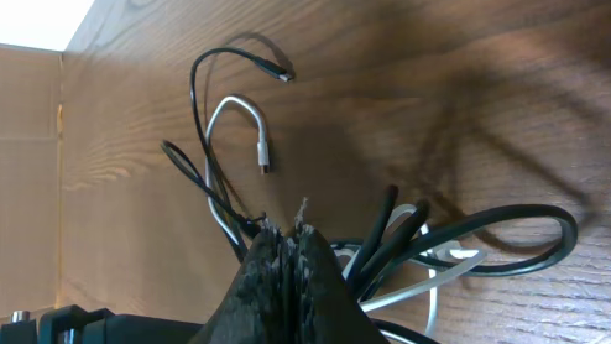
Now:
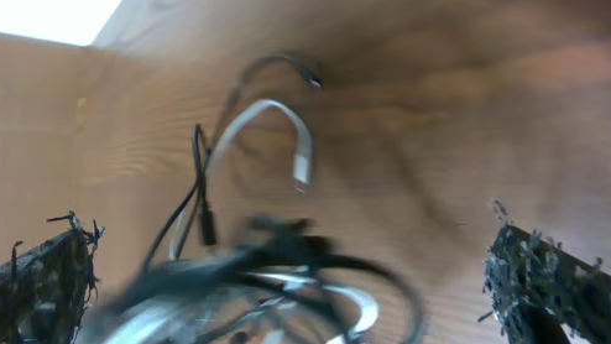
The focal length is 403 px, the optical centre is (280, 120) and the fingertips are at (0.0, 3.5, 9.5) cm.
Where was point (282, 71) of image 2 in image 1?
[250, 66]
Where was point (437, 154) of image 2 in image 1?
[404, 140]
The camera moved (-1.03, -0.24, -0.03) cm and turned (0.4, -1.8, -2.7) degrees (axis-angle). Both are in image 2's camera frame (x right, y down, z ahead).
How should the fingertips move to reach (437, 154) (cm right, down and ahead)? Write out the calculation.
In image 1: (404, 140)
Lens distortion: small
Without the rotation = (404, 140) rotated by (-0.4, 1.8, 2.7) degrees = (417, 149)
Parallax in x = 417 - 437 = -20 px
Pixels from centre = 417 - 280 = 137 px
Depth = (focal length * move right - pixels from centre * move ahead) / parallax = (403 * (-1.03) - 137 * (-0.03)) / (-20) = (-415.09 - (-4.11)) / (-20) = -410.98 / (-20) = 20.5 cm
Right of the camera = (x - centre x) * depth / focal length = (437 - 280) * 20.5 / 403 = 8.0 cm
Down from the camera = (y - centre y) * depth / focal length = (154 - 120) * 20.5 / 403 = 1.7 cm
Offset = (right, down, depth) - fingertips = (8.0, 1.7, 20.5) - (0.0, 3.5, 9.5) = (8.0, -1.8, 11.0) cm
Between the fingers? no
